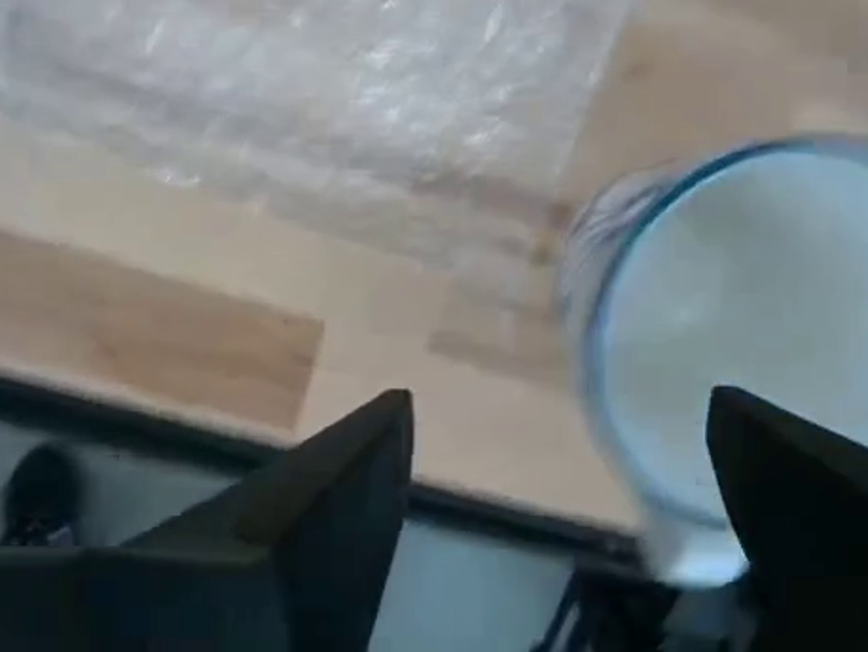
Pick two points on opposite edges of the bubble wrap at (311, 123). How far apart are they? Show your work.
True size ≈ 17.4 cm
Edges: (55, 123), (580, 123)
Apparent size = 580 - 55 = 525 px
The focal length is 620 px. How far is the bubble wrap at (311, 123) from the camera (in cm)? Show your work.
Distance = focal length * true size / apparent size = 620 * 17.4 / 525 = 20.5 cm
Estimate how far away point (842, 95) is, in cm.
22.4
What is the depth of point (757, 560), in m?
0.089
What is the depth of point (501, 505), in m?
0.251
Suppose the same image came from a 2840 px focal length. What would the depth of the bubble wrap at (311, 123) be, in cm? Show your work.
Distance = focal length * true size / apparent size = 2840 * 17.4 / 525 = 94.1 cm
